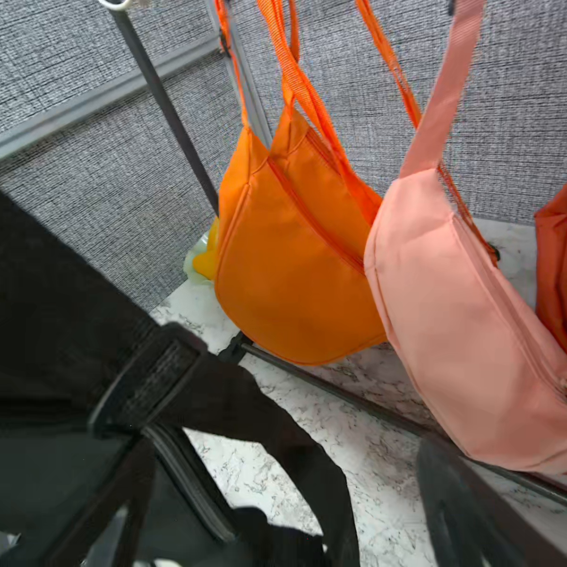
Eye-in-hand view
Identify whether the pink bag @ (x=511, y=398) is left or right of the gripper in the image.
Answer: Right.
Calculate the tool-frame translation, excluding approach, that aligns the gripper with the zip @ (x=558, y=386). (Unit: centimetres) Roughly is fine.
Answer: The sideways and vertical offset from the gripper's axis to the zip @ (x=558, y=386) is 24 centimetres to the right and 12 centimetres down.
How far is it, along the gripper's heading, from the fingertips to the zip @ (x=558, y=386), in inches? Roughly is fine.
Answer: Approx. 6 inches.
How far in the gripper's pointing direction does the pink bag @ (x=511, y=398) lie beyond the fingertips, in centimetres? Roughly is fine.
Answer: 15 centimetres or so.
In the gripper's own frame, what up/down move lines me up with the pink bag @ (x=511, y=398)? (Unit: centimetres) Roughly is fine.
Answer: In gripper coordinates, the vertical correction needed to align with the pink bag @ (x=511, y=398) is 13 centimetres down.
